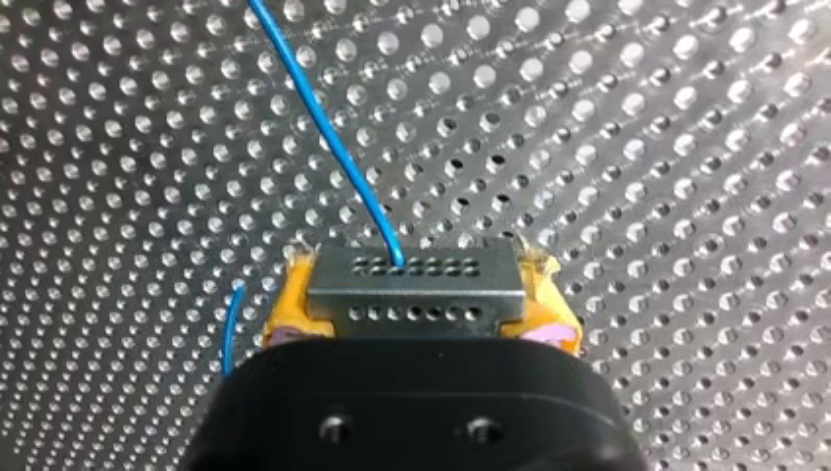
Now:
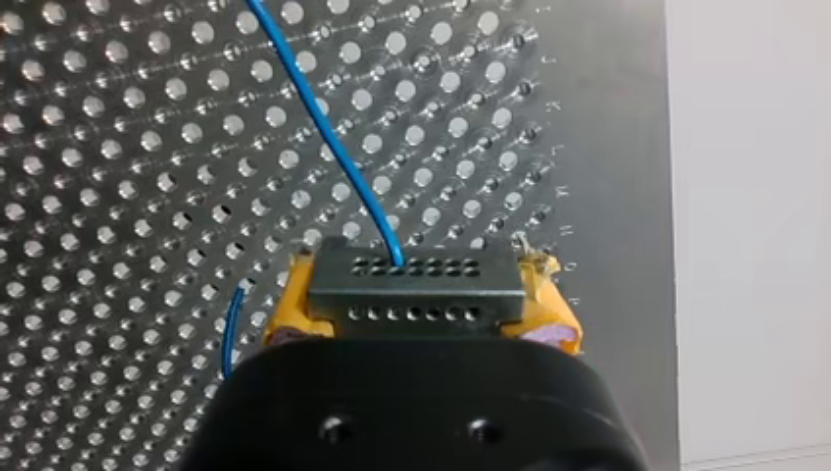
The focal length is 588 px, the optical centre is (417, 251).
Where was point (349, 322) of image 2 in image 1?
moved
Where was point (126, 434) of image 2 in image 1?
hidden
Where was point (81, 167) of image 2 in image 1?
[638, 112]
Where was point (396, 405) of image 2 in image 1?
on the gripper
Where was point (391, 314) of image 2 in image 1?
moved
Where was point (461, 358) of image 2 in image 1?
on the gripper
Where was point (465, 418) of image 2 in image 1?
on the gripper
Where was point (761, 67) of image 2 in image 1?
out of view
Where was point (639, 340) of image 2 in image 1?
out of view
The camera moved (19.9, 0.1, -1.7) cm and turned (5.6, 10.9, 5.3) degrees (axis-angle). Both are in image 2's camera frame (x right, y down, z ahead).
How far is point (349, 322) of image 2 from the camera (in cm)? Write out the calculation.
Match in image 1: it moved, so can't triangulate
Depth by eye: about 11.8 cm
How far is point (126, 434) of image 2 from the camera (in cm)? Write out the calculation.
Match in image 1: hidden, so can't triangulate
Depth by eye: about 35.3 cm
